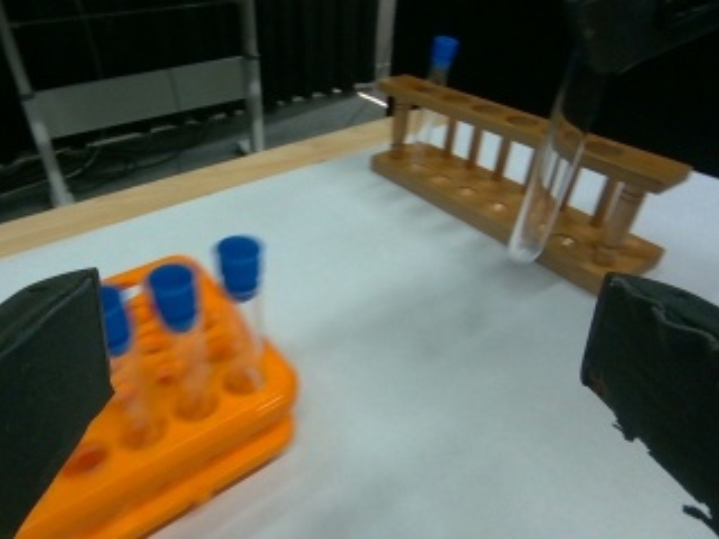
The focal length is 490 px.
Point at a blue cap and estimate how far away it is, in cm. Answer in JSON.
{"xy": [241, 250], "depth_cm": 16.6}
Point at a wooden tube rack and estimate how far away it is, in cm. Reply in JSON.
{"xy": [594, 248], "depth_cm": 33.9}
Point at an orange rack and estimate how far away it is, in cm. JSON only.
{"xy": [129, 483], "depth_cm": 17.4}
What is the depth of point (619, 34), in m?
0.148
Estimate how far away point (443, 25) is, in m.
1.298
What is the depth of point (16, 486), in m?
0.063
